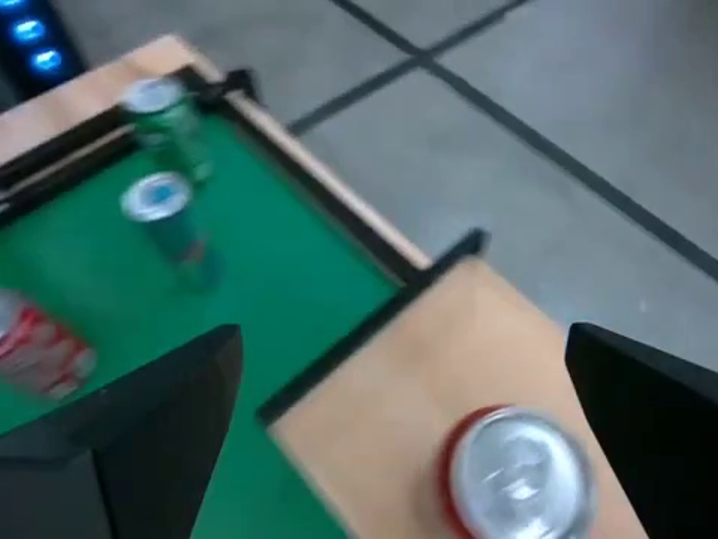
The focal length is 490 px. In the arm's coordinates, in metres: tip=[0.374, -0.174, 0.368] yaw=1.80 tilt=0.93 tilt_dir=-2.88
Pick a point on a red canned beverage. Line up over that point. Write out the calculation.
Red canned beverage: pixel (519, 472)
Spot straight below the gripper: (399, 494)
Offset right in the image ≈ 0.050 m
Offset up in the image ≈ -0.005 m (measured in the arm's xy plane; from this camera angle, the point appears above the landing spot)
Image right, in the arm's axes = (cos(yaw), sin(yaw)) = (cos(1.80), sin(1.80)) = (-0.227, 0.974)
Image up, in the arm's axes = (-sin(yaw), cos(yaw)) = (-0.974, -0.227)
Move = offset right · image right + offset up · image up = 0.050 · (-0.227, 0.974) + (-0.005) · (-0.974, -0.227) = (-0.006, 0.050) m
Target = tip + move = (0.374, -0.174) + (-0.006, 0.050) = (0.368, -0.124) m
Length of the move = √((-0.006)² + 0.050²) = 0.050 m
Lined up already (within 0.02 m)? 0.050 ≥ 0.02, so no
